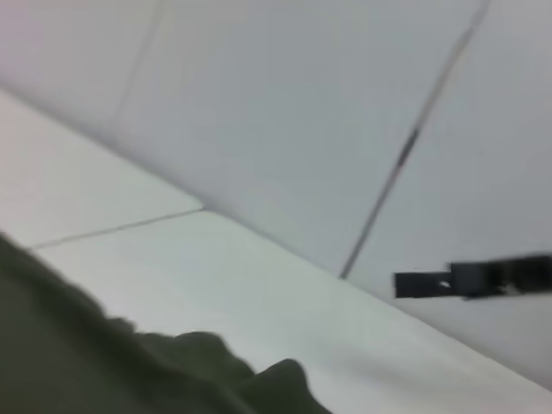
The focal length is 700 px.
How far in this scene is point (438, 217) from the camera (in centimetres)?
80.4

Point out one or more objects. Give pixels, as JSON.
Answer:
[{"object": "thin black bar", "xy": [480, 277]}]

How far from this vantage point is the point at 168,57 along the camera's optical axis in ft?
2.939

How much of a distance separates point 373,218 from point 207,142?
0.233 m

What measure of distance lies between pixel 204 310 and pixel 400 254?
299mm

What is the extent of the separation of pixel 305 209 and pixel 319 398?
0.341 m

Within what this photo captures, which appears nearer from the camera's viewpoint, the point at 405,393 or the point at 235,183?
the point at 405,393

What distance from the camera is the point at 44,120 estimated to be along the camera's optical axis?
0.944 m

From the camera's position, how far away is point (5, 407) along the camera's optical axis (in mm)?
385

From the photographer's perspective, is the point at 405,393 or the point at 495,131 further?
the point at 495,131

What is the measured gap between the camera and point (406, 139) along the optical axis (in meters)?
0.804

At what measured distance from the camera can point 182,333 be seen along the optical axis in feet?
1.815

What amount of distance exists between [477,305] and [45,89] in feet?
2.060

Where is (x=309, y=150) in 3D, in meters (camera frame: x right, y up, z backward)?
(0.039, 0.068, -0.846)

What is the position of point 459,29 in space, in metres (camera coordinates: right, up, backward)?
(0.196, 0.189, -0.767)

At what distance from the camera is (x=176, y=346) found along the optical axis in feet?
1.679

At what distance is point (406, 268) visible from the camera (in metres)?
0.823

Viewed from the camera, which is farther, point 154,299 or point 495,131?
point 495,131
